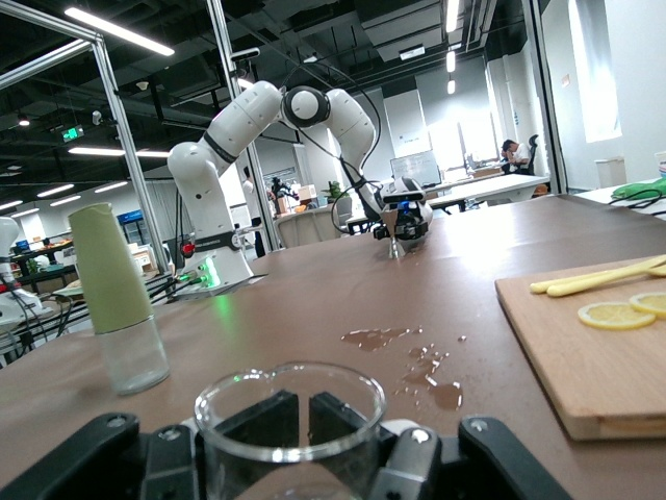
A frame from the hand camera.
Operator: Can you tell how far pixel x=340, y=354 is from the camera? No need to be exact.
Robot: 47cm
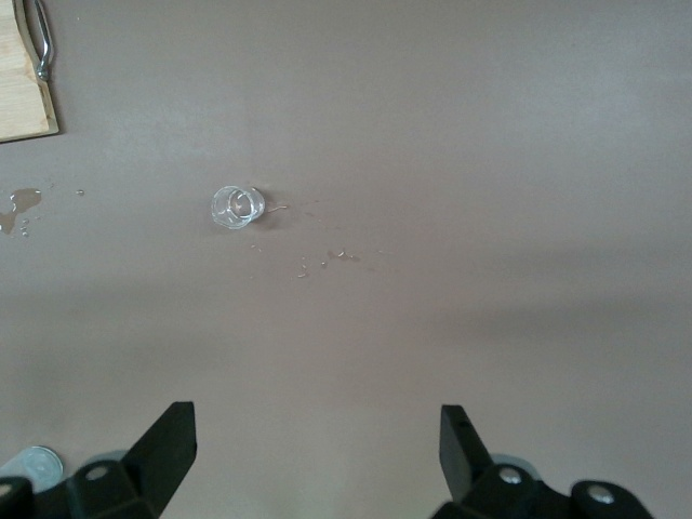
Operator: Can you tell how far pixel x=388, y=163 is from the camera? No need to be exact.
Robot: 51cm
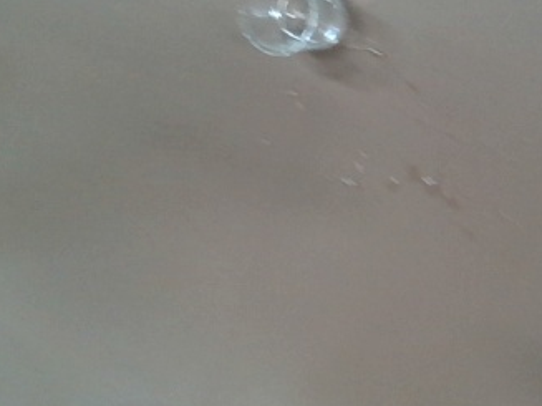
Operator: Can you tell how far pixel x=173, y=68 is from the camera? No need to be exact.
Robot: 49cm
